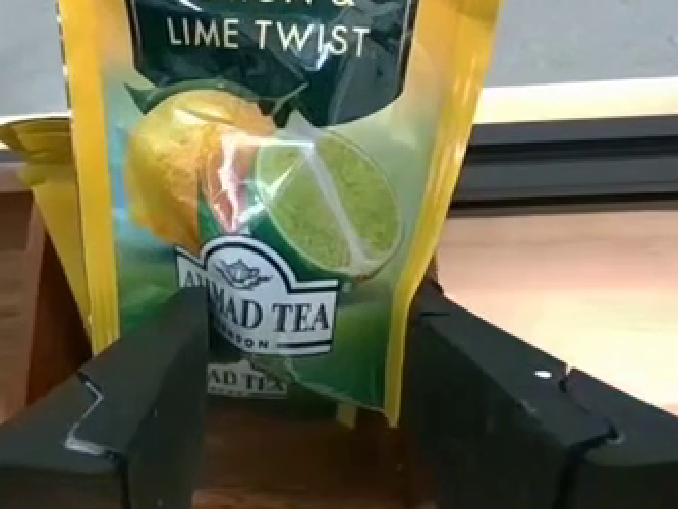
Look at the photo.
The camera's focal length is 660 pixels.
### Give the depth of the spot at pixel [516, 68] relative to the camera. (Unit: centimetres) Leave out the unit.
116

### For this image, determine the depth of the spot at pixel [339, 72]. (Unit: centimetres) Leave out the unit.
9

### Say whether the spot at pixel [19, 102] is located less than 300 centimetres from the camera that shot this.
yes

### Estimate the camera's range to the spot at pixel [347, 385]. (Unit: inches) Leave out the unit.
4

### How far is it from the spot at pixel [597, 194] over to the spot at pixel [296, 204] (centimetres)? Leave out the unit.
12

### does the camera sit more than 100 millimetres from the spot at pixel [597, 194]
yes

